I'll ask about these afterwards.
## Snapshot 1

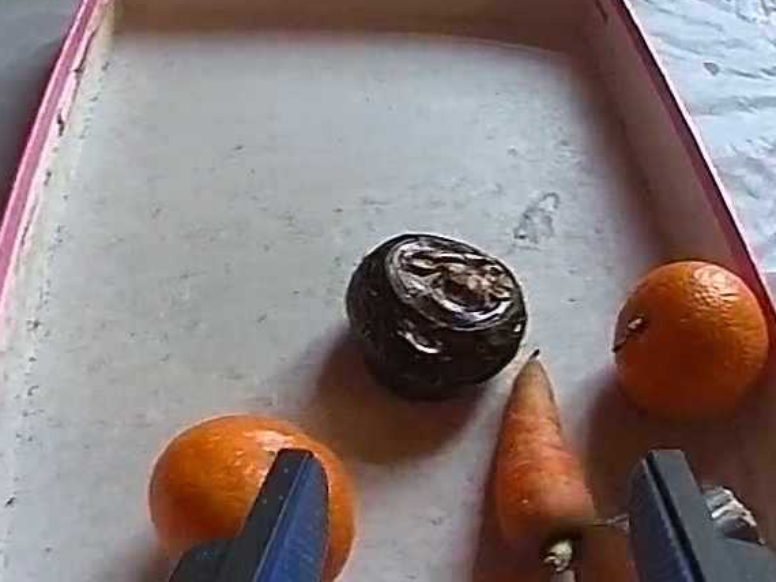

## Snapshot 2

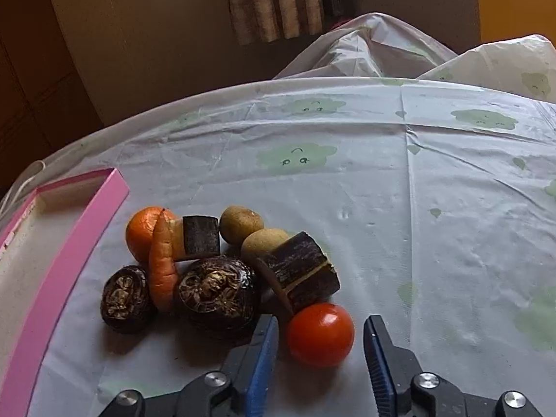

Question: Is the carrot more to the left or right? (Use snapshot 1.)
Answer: right

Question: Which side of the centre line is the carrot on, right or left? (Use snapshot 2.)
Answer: left

